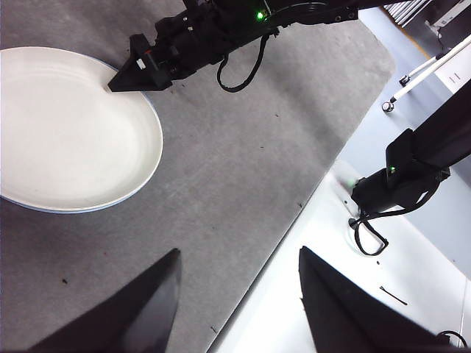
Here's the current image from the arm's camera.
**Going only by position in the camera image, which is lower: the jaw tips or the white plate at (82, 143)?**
The jaw tips are lower in the camera image.

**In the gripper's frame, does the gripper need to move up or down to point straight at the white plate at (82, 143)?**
It's down.

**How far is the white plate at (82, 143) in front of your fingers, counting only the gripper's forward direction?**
Around 24.6 centimetres to go.

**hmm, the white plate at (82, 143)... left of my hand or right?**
That's left.

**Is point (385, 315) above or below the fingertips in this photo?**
In the photo, point (385, 315) is below the fingertips.

